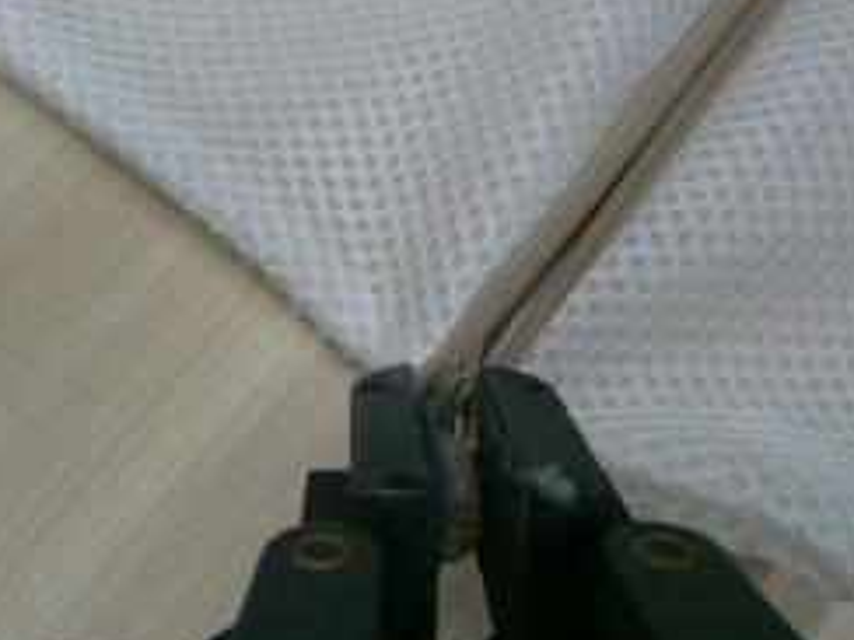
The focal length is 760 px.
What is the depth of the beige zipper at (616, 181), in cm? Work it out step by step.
Actual span: about 1.0 cm
Edges: (590, 160), (636, 197)
Span in pixels = sqrt((636 - 590)^2 + (197 - 160)^2) = 59 px
Distance from the camera = focal length * actual span / span in pixels = 760 * 1.0 / 59 = 12.9 cm
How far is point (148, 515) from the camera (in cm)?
12.6
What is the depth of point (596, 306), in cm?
12.1
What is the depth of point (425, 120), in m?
0.140
